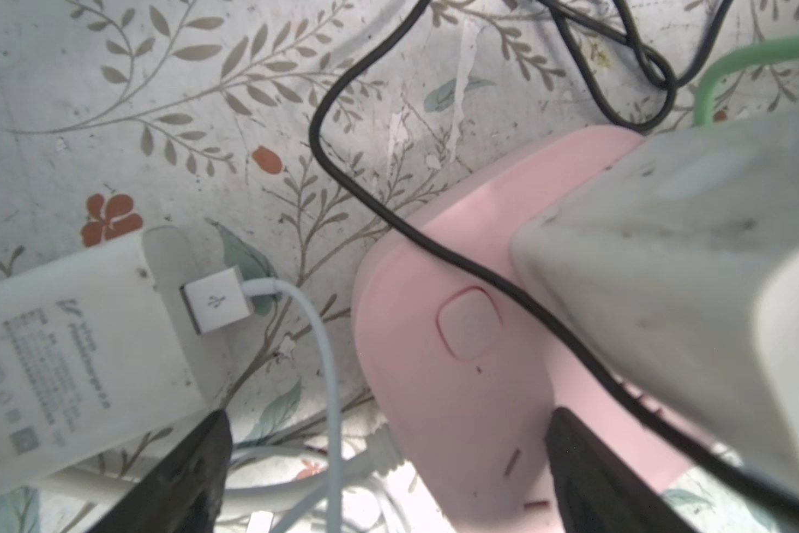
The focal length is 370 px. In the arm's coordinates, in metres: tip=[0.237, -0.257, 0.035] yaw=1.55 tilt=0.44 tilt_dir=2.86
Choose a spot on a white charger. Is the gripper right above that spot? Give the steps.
White charger: pixel (39, 370)
Going straight down, the gripper lands at: (384, 433)
Error right in the image ≈ -0.079 m
Error up in the image ≈ 0.019 m
Image right, in the arm's axes = (cos(yaw), sin(yaw)) = (cos(1.55), sin(1.55)) = (0.021, 1.000)
Image up, in the arm's axes = (-sin(yaw), cos(yaw)) = (-1.000, 0.021)
Move = error right · image right + error up · image up = -0.079 · (0.021, 1.000) + 0.019 · (-1.000, 0.021) = (-0.021, -0.079) m
New position = tip + move = (0.237, -0.257) + (-0.021, -0.079) = (0.216, -0.336) m
Length of the move = √((-0.021)² + (-0.079)²) = 0.082 m
Lined up (within 0.02 m)? 0.082 ≥ 0.02, so no
